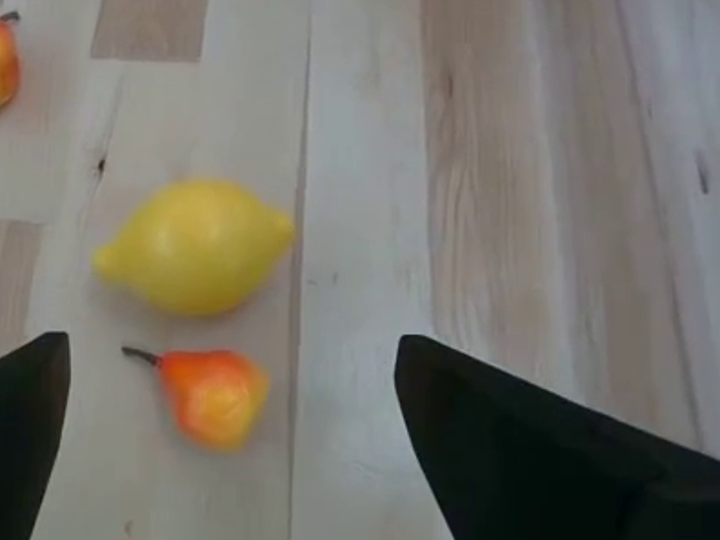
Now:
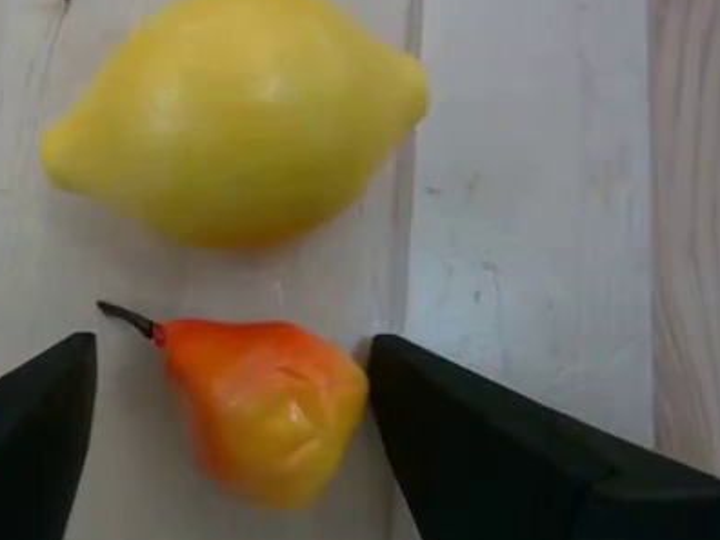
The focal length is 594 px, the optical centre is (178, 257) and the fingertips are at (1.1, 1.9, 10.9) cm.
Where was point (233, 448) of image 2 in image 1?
[196, 413]
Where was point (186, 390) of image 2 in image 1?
[172, 388]
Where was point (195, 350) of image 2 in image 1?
[178, 367]
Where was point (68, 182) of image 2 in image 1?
[107, 279]
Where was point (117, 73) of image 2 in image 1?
[136, 225]
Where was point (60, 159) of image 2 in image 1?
[104, 268]
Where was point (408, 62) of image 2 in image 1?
[281, 217]
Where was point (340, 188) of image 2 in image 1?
[248, 283]
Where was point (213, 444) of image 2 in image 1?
[186, 413]
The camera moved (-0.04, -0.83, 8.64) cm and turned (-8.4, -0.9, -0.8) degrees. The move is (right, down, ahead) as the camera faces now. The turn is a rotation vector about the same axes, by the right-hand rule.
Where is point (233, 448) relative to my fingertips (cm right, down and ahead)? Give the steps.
Match in image 1: (196, 413)
Lens distortion: small
Corrected for the turn = (196, 413) rotated by (8.4, 0.9, 0.8) degrees = (203, 323)
Parallax in y = 323 − 448 = -125 px
Pixels from centre = 323 − 257 = 66 px
Depth = (focal length × move down − pixels from centre × move ahead) ÷ parallax = (594 × (-0.83) − 66 × 8.64) ÷ (-125) = (-493.02 − 570.24) ÷ (-125) = -1063.26 ÷ (-125) = 8.5 cm
Right of the camera = (x − centre x) × depth ÷ focal length = (233 − 178) × 8.5 ÷ 594 = 0.8 cm
Down from the camera = (y − centre y) × depth ÷ focal length = (448 − 257) × 8.5 ÷ 594 = 2.7 cm
Offset = (right, down, depth) − fingertips = (0.8, 2.7, 8.5) − (1.1, 1.9, 10.9) = (-0.3, 0.8, -2.4) cm
Between the fingers? maybe
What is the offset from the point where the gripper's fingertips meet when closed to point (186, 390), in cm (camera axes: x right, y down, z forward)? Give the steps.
Match in image 1: (172, 388)
Lens distortion: small
Corrected for the turn = (172, 388) rotated by (8.4, 0.9, 0.8) degrees = (180, 299)
Parallax in y = 299 − 390 = -91 px
Pixels from centre = 299 − 257 = 42 px
Depth = (focal length × move down − pixels from centre × move ahead) ÷ parallax = (594 × (-0.83) − 42 × 8.64) ÷ (-91) = (-493.02 − 362.88) ÷ (-91) = -855.9 ÷ (-91) = 9.4 cm
Right of the camera = (x − centre x) × depth ÷ focal length = (186 − 178) × 9.4 ÷ 594 = 0.1 cm
Down from the camera = (y − centre y) × depth ÷ focal length = (390 − 257) × 9.4 ÷ 594 = 2.1 cm
Offset = (right, down, depth) − fingertips = (0.1, 2.1, 9.4) − (1.1, 1.9, 10.9) = (-1.0, 0.2, -1.5) cm
Between the fingers? yes
